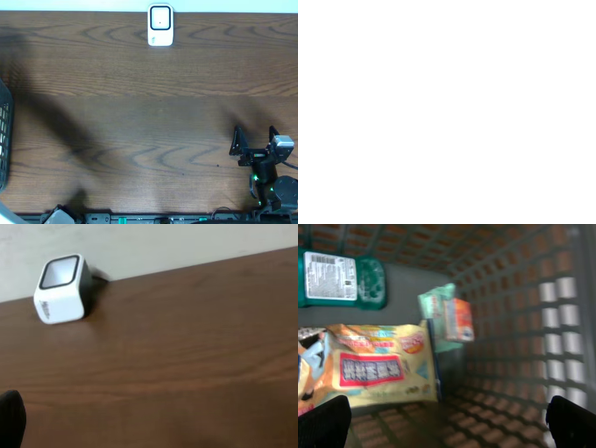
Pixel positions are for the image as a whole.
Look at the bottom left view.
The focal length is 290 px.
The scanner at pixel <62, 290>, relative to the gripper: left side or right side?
left
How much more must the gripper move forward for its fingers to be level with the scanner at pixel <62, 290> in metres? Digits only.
0.381
